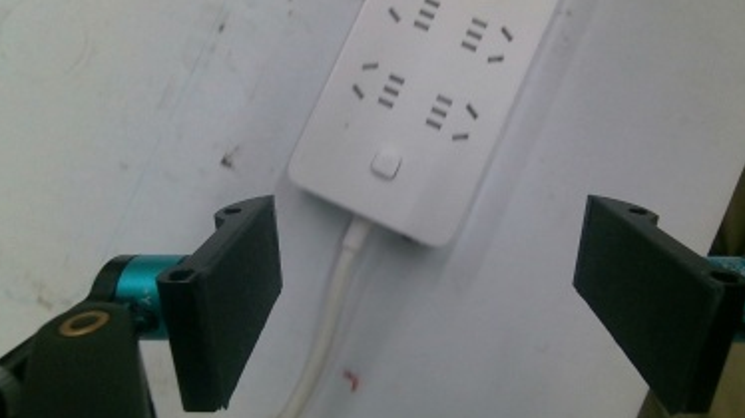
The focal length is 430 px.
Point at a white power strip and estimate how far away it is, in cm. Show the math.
Position in the image: (403, 128)
Opposite edges: (345, 46), (507, 117)
Size in the image = √((507 − 345)² + (117 − 46)²) = 177 px
Actual size ≈ 8.5 cm
Distance = focal length × actual size ÷ size in the image = 430 × 8.5 ÷ 177 = 20.6 cm
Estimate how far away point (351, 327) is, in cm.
22.8
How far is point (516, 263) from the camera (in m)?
0.228
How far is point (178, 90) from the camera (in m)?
0.238
